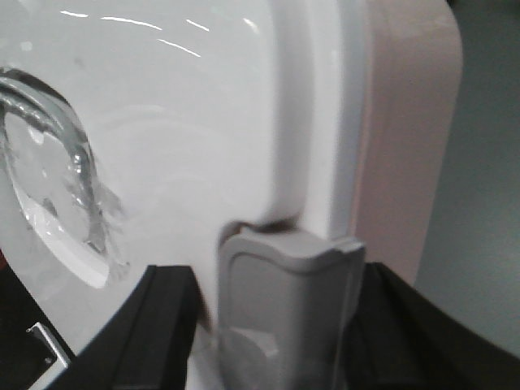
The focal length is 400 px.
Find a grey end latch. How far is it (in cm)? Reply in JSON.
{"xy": [284, 309], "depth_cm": 8.3}
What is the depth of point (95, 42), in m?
0.119
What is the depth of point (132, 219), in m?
0.136
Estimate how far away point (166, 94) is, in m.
0.101
